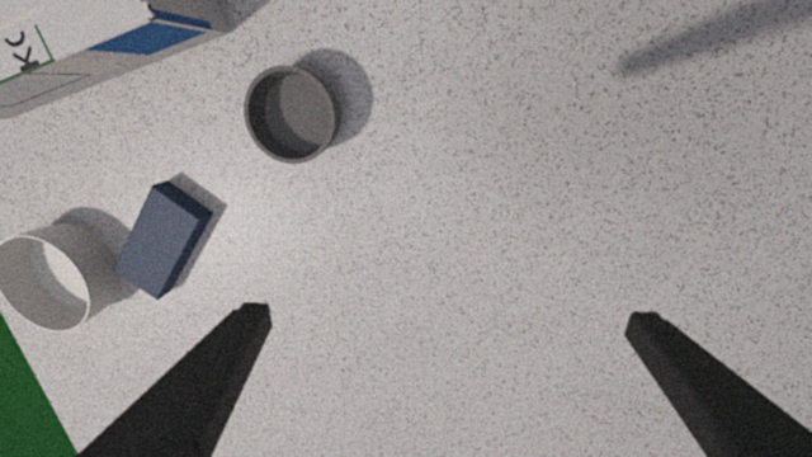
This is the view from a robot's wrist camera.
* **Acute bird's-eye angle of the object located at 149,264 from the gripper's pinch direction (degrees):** 55 deg
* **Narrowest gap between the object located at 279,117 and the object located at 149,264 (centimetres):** 6.1cm
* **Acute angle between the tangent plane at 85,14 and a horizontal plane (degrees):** 0 deg
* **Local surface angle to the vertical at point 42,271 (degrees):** 89 deg
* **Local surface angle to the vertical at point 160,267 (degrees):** 90 deg
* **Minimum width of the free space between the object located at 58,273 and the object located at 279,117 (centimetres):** 13.9cm
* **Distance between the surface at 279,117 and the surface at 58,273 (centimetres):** 19.6cm
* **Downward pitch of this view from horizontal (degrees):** 69 deg
